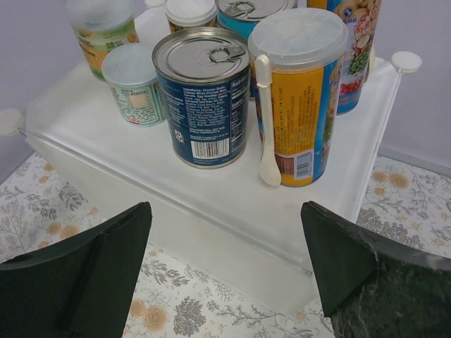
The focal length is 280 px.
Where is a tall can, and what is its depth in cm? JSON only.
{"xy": [359, 14], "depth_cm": 23.1}
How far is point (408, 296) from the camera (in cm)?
6.2
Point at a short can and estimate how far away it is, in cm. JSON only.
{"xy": [127, 67], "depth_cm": 28.9}
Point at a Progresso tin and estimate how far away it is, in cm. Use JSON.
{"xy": [202, 63], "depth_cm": 23.2}
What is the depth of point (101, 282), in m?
0.093
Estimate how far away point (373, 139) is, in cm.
29.1
